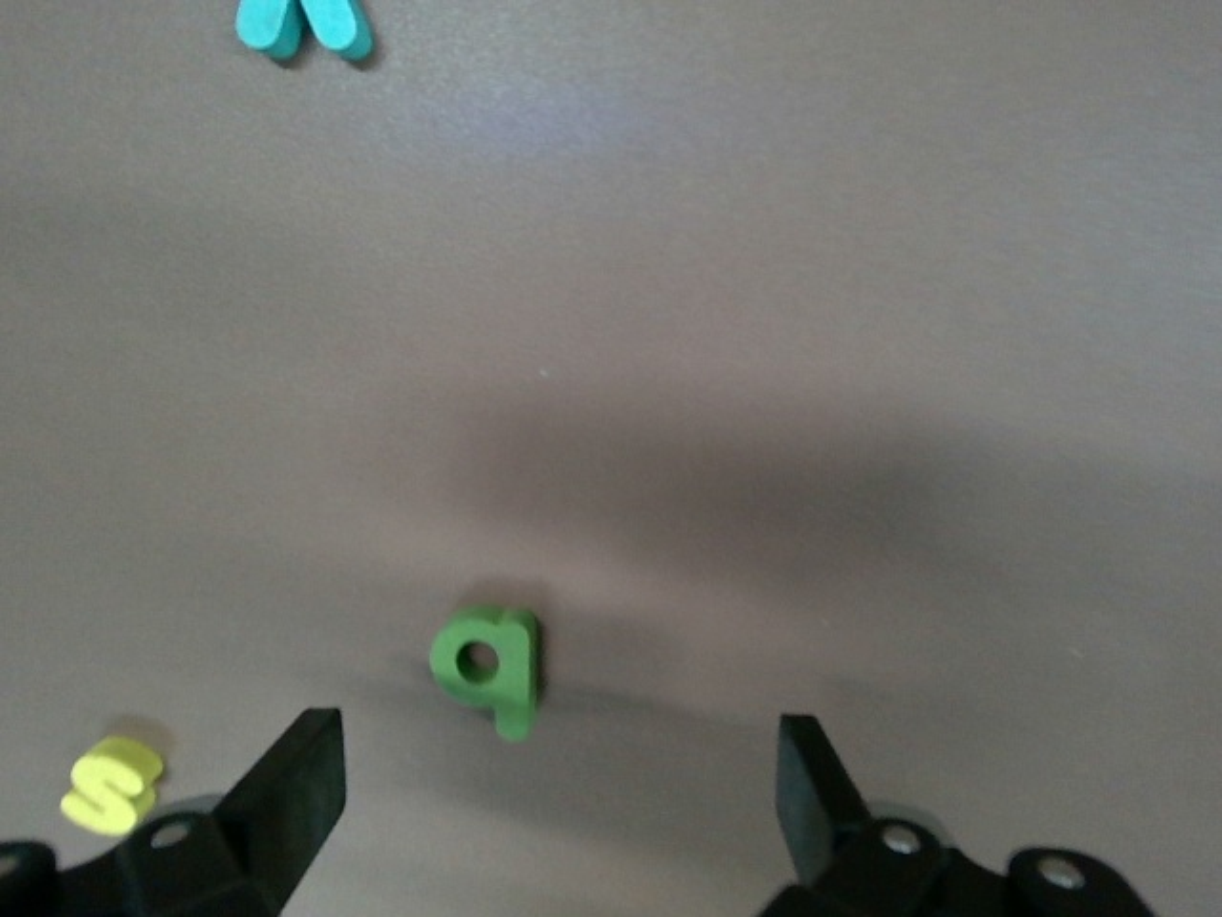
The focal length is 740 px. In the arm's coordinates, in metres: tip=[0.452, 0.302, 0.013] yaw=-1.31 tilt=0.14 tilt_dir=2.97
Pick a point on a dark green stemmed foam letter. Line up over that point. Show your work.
Dark green stemmed foam letter: at (489, 663)
Going straight down, the gripper lands at: (576, 682)
Offset right in the image ≈ -0.021 m
Offset up in the image ≈ 0.006 m
Image right, in the arm's axes = (cos(yaw), sin(yaw)) = (cos(-1.31), sin(-1.31)) = (0.258, -0.966)
Image up, in the arm's axes = (-sin(yaw), cos(yaw)) = (0.966, 0.258)
Move = offset right × image right + offset up × image up = -0.021 × (0.258, -0.966) + 0.006 × (0.966, 0.258) = (0.000, 0.022) m
Goal = tip + move = (0.452, 0.302) + (0.000, 0.022) = (0.452, 0.324) m
Distance to move = √(0.000² + 0.022²) = 0.022 m
Already lined up (within 0.02 m)? 0.022 ≥ 0.02, so no
